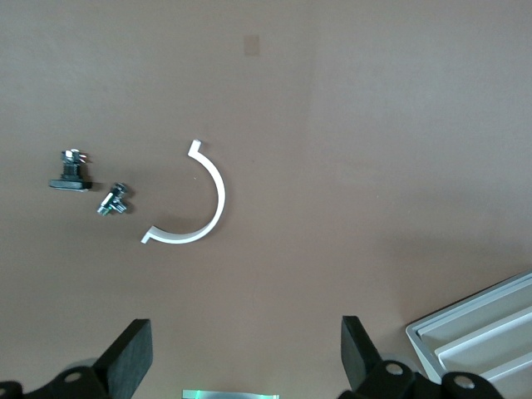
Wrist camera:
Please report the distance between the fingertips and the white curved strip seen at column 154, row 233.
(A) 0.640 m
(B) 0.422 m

B

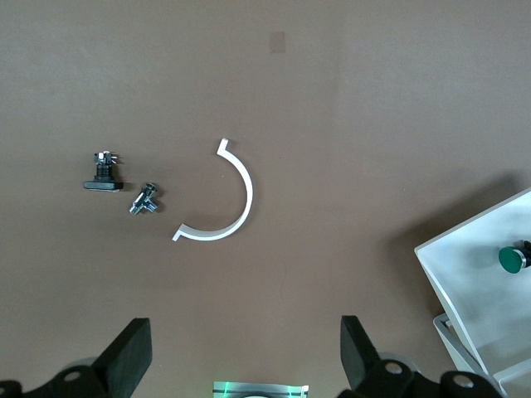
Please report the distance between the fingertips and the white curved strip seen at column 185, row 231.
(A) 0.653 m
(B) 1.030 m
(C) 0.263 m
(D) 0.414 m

D

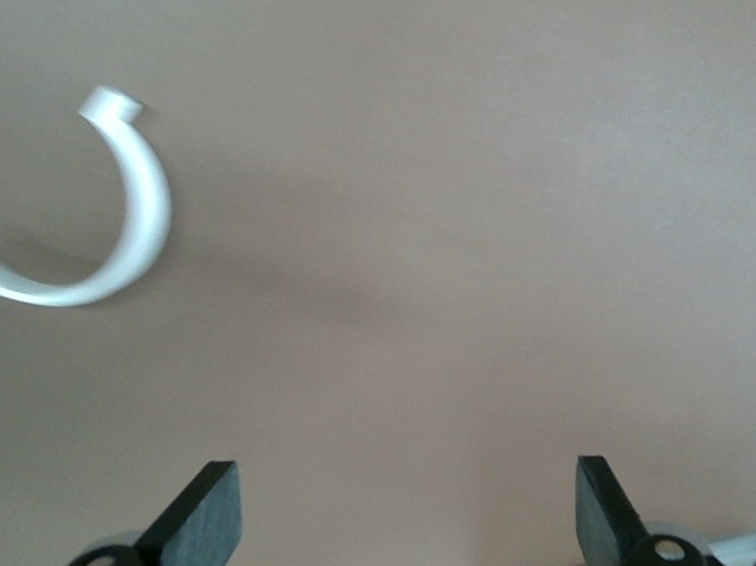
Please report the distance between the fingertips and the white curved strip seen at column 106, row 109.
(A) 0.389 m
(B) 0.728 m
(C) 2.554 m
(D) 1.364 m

A

